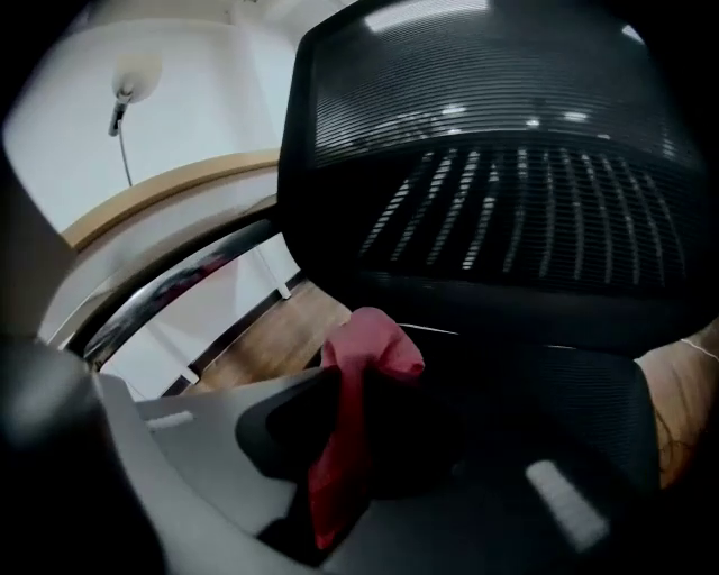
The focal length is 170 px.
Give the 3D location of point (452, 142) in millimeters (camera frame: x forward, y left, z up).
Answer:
(92, -69, 102)

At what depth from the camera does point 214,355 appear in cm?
91.3

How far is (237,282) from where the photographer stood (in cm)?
105.1

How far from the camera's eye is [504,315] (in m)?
0.140

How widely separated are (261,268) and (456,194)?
1.346 metres

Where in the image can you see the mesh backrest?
(506,147)

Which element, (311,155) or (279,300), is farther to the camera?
(279,300)

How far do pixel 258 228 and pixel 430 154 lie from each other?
0.176m

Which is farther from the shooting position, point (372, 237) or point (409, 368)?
point (372, 237)

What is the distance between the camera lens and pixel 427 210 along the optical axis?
0.393ft

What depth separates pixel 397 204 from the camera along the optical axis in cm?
12.7

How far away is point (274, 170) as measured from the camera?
27.0cm

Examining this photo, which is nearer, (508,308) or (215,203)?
(508,308)

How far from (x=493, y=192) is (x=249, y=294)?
4.518ft

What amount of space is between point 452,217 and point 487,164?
0.047m

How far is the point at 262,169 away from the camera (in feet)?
0.819

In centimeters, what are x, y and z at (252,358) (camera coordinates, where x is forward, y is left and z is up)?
(87.1, 62.2, -44.9)

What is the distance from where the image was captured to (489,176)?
0.089 meters
